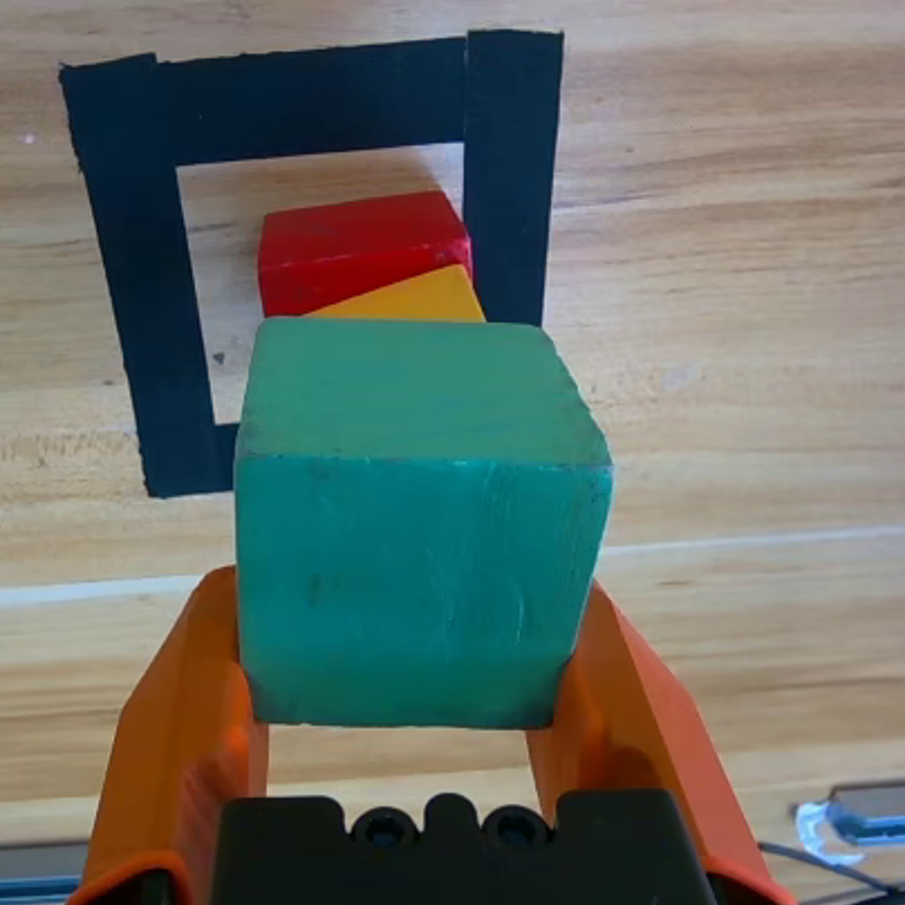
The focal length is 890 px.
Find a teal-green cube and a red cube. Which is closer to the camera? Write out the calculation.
Teal-green cube: pixel (424, 464), depth ≈ 9.7 cm
Red cube: pixel (325, 256), depth ≈ 16.3 cm
Comparison: 9.7 < 16.3
Closer to the camera: teal-green cube
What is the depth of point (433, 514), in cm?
10.0
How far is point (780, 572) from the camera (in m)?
0.259
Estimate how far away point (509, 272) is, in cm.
20.5
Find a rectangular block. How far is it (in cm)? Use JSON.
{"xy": [435, 296], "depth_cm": 15.7}
